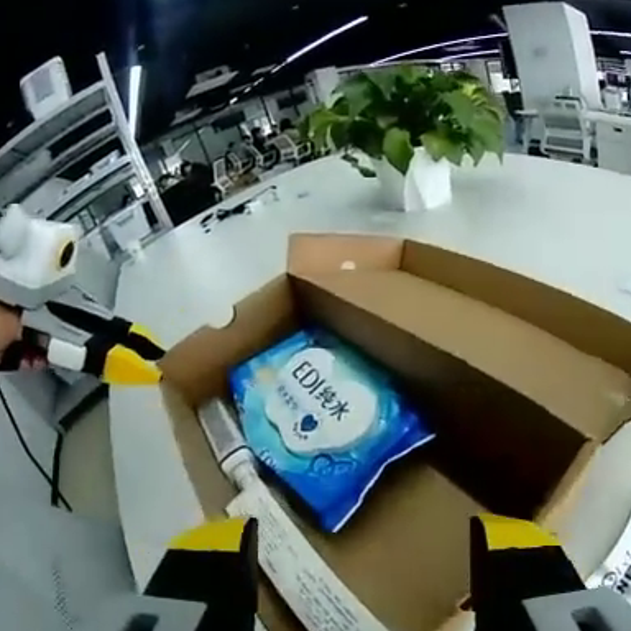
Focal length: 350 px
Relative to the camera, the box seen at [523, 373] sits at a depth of 18.0 cm.
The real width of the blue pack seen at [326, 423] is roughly 11.0 cm.
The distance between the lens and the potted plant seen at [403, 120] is 45.0 cm.
